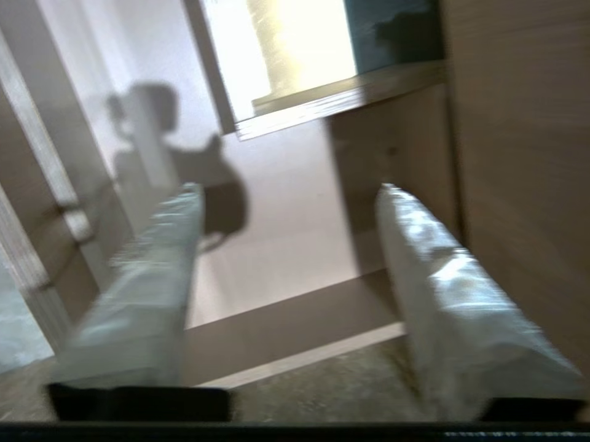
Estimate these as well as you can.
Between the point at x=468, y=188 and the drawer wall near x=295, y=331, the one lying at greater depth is the drawer wall near x=295, y=331.
